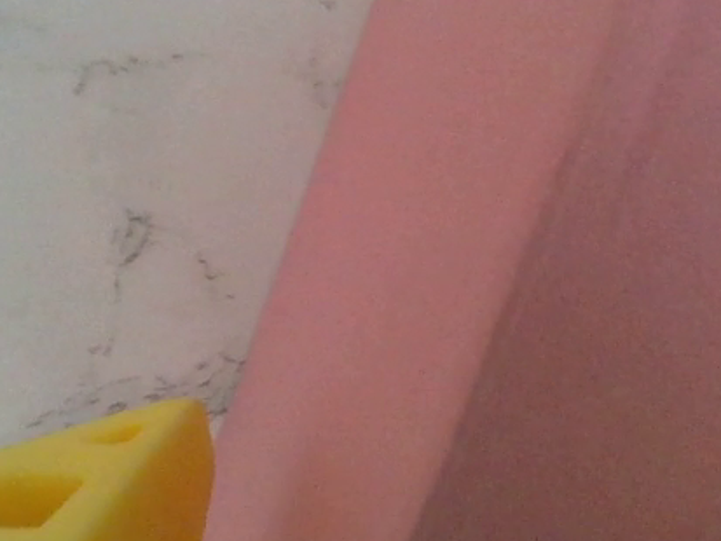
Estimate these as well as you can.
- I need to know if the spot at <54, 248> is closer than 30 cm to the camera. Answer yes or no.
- Yes
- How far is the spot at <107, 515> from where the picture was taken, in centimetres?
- The camera sees the spot at <107, 515> at a depth of 6.7 cm.
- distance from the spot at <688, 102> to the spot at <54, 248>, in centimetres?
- The spot at <688, 102> and the spot at <54, 248> sit about 14.6 cm from each other.
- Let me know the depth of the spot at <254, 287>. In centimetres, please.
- The spot at <254, 287> appears at a camera distance of 17.8 cm.
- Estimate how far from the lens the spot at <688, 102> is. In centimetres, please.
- The spot at <688, 102> is at a depth of 5.0 cm.
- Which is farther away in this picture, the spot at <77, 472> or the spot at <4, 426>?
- Of the spot at <77, 472> and the spot at <4, 426>, the one farther from the camera is the spot at <4, 426>.
